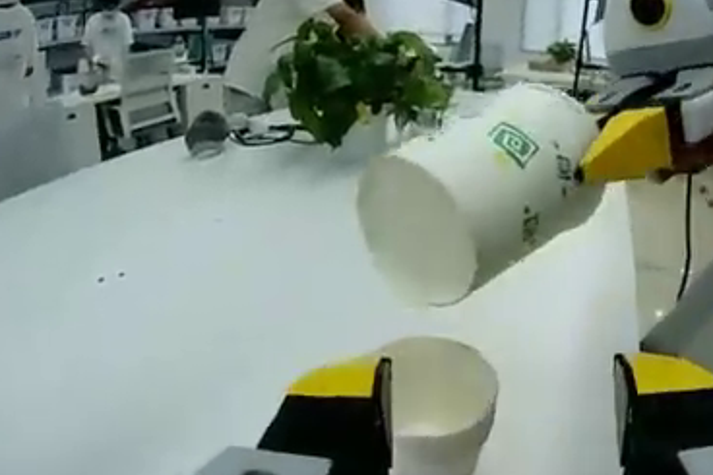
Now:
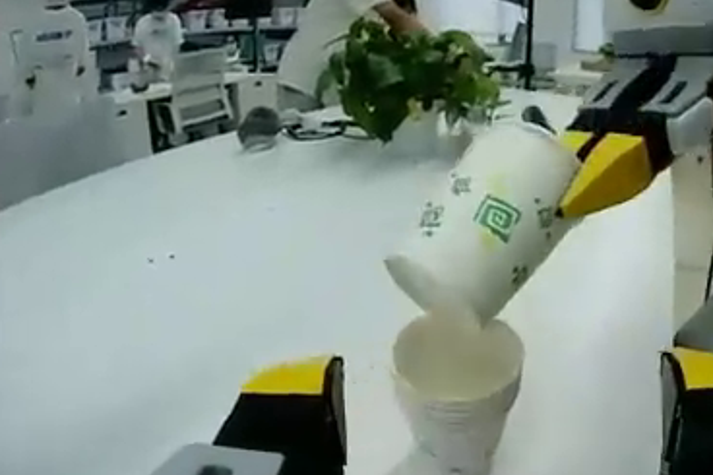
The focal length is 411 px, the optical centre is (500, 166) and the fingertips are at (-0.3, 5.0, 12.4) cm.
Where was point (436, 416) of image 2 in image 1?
[410, 449]
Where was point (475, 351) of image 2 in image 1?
[446, 383]
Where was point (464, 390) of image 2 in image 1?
[438, 424]
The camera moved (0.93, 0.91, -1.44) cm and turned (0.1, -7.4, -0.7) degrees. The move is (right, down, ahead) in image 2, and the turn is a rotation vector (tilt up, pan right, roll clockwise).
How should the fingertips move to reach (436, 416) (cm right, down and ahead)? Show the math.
Same point in image 1: (410, 449)
Lens distortion: too large to triangulate
Estimated depth ≈ 18.2 cm
Right of the camera ≈ -3.3 cm
Down from the camera ≈ 12.9 cm
Offset = (right, down, depth) - fingertips = (-3.3, 12.9, 18.2) - (-0.3, 5.0, 12.4) = (-3.0, 7.9, 5.8) cm
Between the fingers? no
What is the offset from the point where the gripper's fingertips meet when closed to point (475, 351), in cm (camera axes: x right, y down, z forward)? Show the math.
Same point in image 1: (446, 383)
Lens distortion: too large to triangulate
Estimated depth ≈ 21.6 cm
Right of the camera ≈ -1.4 cm
Down from the camera ≈ 10.5 cm
Offset = (right, down, depth) - fingertips = (-1.4, 10.5, 21.6) - (-0.3, 5.0, 12.4) = (-1.1, 5.5, 9.2) cm
Between the fingers? no
